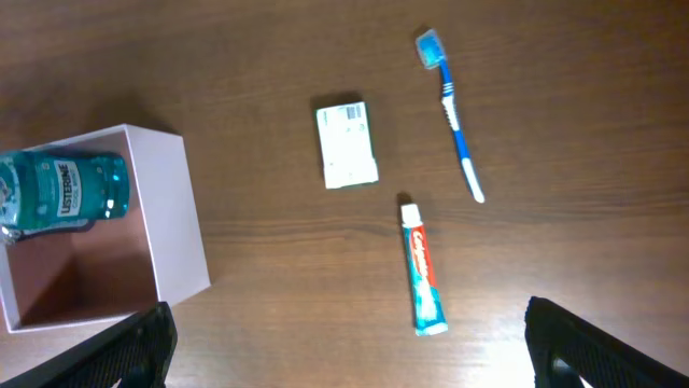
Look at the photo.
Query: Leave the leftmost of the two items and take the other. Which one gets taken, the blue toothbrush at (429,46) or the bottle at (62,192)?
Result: The blue toothbrush.
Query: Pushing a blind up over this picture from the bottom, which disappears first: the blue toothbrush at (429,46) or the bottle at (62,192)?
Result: The bottle.
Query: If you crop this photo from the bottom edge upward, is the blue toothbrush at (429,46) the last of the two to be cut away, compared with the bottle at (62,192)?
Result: Yes.
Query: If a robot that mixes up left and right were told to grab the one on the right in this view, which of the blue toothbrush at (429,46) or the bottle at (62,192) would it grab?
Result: The bottle.
